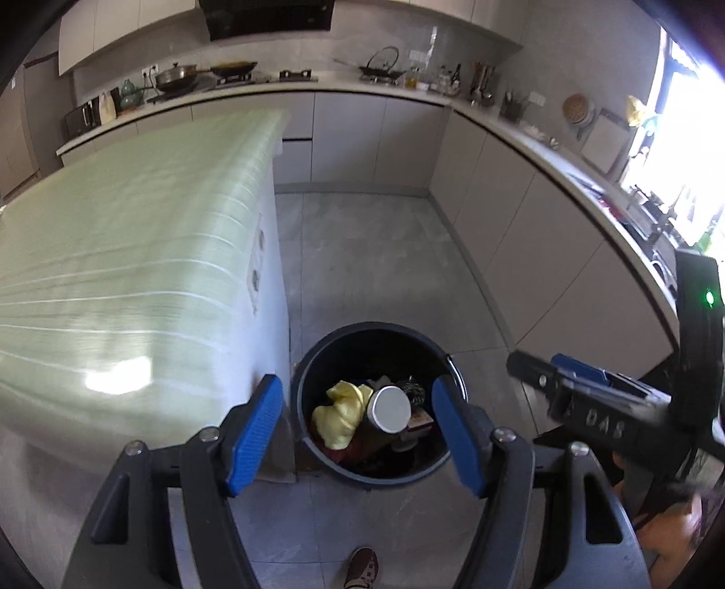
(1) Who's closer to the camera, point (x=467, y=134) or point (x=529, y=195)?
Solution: Point (x=529, y=195).
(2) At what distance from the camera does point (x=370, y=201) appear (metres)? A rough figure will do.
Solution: 1.8 m.
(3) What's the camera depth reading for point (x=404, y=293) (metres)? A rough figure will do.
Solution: 1.4 m.
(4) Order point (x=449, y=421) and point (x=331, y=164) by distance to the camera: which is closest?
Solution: Point (x=449, y=421).
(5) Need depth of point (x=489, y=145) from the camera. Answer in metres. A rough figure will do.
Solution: 1.1 m.
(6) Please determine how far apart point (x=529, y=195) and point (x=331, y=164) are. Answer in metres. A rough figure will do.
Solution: 1.2 m.
